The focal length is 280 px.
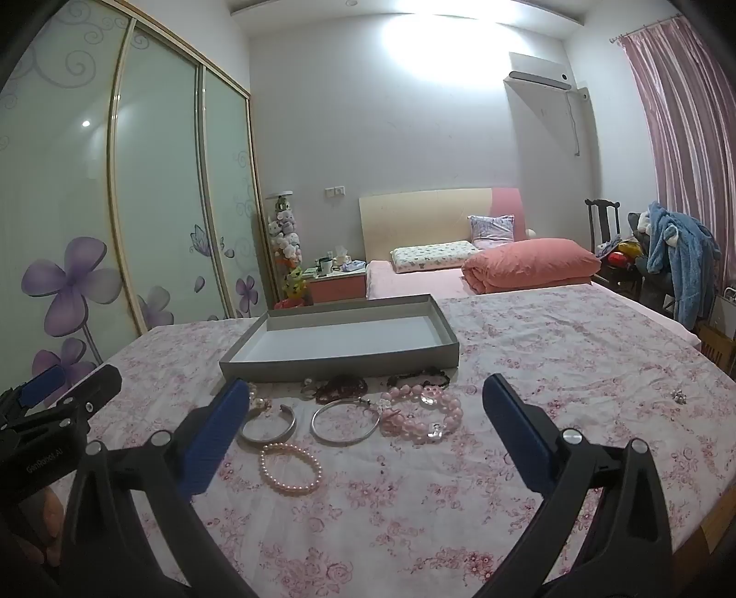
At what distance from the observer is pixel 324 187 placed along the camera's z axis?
90.65 inches

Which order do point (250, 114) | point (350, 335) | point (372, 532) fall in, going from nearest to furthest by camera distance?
point (372, 532) → point (350, 335) → point (250, 114)

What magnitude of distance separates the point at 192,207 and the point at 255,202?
3.066 ft

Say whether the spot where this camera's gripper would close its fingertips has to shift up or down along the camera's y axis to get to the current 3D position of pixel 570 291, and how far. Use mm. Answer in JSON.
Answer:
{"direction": "up", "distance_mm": 56}

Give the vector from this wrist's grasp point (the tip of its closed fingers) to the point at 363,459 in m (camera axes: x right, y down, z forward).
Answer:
(-0.004, 0.105, 0.094)

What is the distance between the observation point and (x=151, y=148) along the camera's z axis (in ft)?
3.09

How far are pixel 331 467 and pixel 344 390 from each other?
0.375ft

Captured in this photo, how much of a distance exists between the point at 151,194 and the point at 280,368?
1283 mm

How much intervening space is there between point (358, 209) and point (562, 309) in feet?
6.95

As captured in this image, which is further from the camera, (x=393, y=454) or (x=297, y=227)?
(x=297, y=227)

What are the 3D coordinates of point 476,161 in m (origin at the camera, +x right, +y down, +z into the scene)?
(0.984, -1.249, 2.191)

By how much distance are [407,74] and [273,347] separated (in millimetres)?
2670

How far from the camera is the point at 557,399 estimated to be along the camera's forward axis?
9.48 inches

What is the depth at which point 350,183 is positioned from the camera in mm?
2289

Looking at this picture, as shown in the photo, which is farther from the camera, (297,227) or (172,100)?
(297,227)

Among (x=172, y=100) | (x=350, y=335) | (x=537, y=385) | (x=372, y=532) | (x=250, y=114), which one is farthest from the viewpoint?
(x=250, y=114)

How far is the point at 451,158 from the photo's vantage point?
219.4 centimetres

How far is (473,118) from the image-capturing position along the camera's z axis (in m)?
2.07

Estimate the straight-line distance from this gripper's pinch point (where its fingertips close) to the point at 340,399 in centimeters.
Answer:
20.0

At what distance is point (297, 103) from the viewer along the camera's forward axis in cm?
206.6

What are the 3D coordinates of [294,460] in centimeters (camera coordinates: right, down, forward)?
(-6.7, 14.9, 22.6)

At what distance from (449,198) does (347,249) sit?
1.00 meters

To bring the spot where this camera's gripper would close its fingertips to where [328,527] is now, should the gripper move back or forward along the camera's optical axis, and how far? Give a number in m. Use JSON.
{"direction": "forward", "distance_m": 0.027}

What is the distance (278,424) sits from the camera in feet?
0.92

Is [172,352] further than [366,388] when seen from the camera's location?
Yes

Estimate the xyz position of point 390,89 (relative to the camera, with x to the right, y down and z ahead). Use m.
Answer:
(0.214, -1.885, 2.020)

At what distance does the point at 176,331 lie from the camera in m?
0.60
